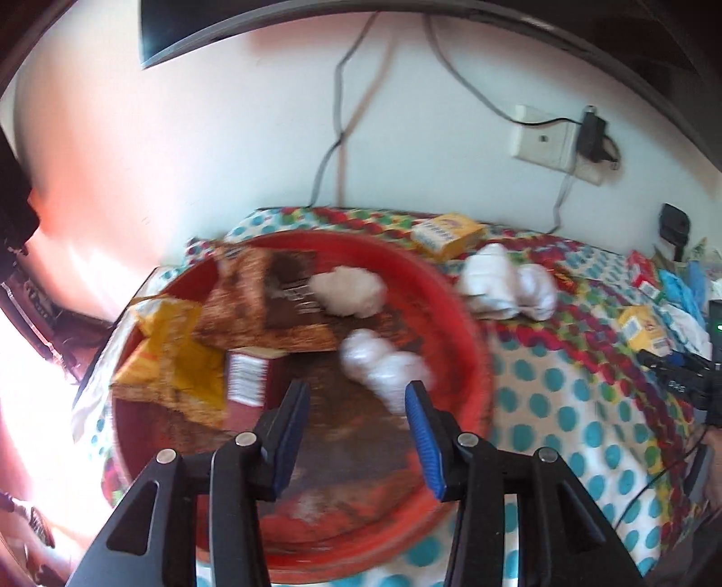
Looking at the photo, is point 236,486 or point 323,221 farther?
point 323,221

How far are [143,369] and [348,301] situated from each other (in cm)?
18.1

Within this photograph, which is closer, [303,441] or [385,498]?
[385,498]

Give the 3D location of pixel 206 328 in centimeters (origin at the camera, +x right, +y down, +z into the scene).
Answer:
(-11.2, 1.2, 18.7)

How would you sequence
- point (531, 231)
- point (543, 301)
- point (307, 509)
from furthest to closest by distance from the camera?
point (531, 231) → point (543, 301) → point (307, 509)

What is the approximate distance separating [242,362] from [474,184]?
0.39m

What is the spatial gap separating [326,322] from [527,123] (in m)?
0.38

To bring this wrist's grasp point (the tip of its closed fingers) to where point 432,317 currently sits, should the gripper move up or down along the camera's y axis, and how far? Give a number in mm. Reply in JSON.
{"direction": "up", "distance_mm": 29}

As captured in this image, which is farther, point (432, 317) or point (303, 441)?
point (432, 317)

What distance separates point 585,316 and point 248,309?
0.37m

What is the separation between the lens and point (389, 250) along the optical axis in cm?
28.0

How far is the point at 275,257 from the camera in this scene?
22.9 cm

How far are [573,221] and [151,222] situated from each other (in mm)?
871

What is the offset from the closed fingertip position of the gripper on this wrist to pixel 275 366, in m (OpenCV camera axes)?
(-0.052, 0.001, 0.042)

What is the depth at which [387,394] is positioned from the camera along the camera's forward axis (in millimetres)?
185

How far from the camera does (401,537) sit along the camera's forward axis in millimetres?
111

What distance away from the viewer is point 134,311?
0.637ft

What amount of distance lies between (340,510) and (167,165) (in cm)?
59.7

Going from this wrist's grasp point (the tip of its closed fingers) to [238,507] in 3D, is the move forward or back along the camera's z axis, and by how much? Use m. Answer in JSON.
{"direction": "back", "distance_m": 0.083}

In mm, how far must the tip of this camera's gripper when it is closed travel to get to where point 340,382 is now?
94

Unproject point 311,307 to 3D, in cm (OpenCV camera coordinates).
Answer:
(-3.8, -0.3, 23.5)

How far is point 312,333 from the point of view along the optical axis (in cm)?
23.2

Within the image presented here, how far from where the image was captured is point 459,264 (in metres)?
0.32

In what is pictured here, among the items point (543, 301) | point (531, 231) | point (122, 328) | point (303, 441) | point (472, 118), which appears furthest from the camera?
point (122, 328)

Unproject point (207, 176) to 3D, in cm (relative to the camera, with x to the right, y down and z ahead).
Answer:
(-27.0, -24.5, 40.8)

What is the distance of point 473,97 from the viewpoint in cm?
26.5

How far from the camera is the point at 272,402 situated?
174 millimetres
